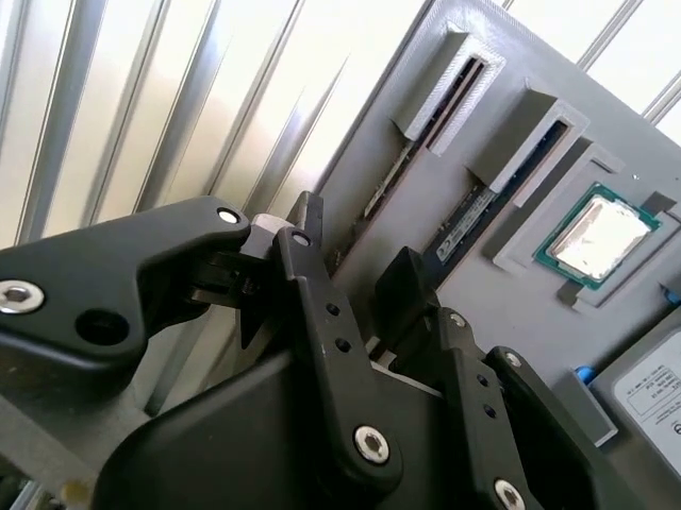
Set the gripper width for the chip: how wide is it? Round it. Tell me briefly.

roughly 4 centimeters

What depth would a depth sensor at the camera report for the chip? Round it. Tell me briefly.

That's 17 centimeters.

